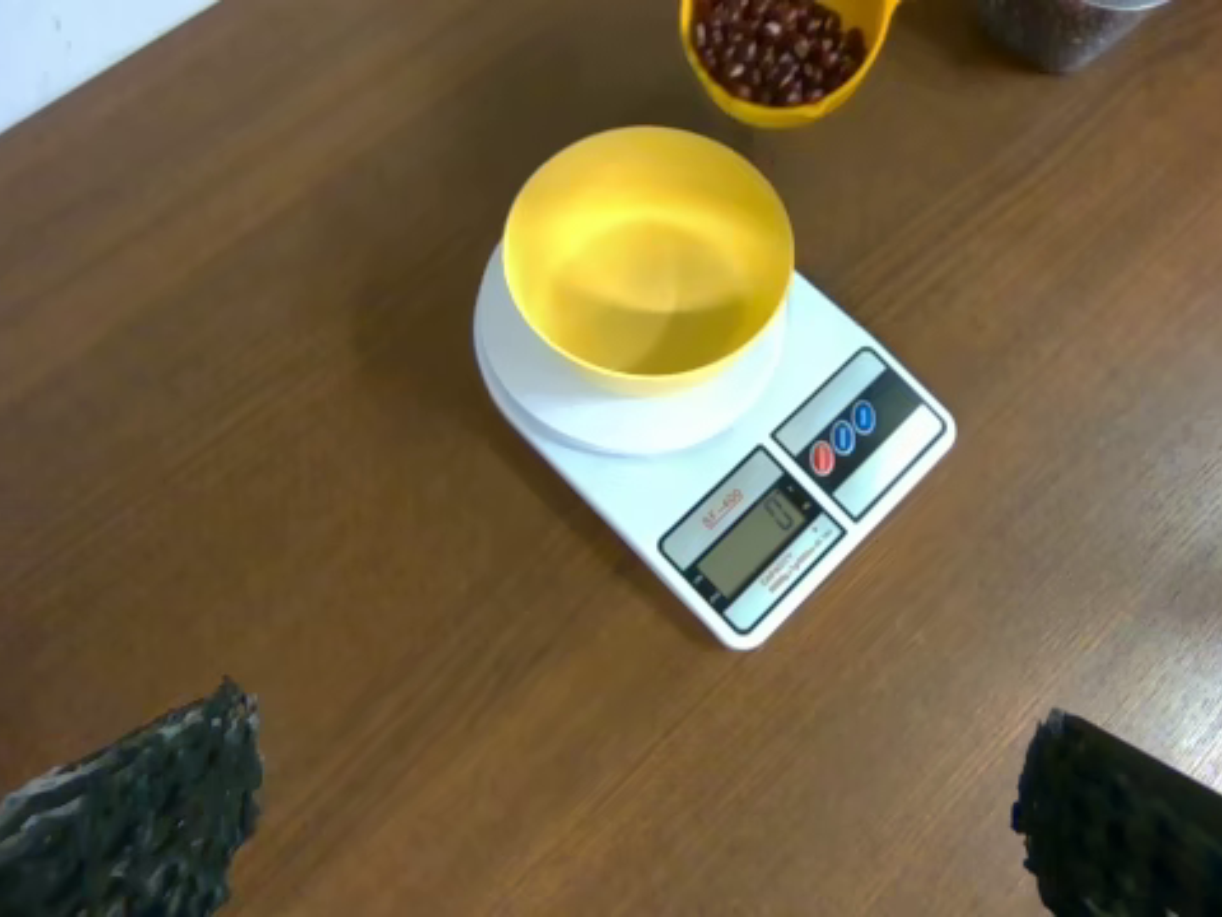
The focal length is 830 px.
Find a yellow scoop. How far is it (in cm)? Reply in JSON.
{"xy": [790, 115], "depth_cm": 37.3}
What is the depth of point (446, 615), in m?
0.374
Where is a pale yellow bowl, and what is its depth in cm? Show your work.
Location: (647, 233)
Edge pixels: (554, 347), (743, 158)
Apparent span = √((743 − 554)² + (347 − 158)²) = 267 px
Physical span ≈ 11.6 cm
Depth = focal length × physical span ÷ apparent span = 830 × 11.6 ÷ 267 = 36.1 cm
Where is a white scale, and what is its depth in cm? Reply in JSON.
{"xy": [739, 472], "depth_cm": 37.5}
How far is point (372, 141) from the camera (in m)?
0.461
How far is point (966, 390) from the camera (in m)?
0.414
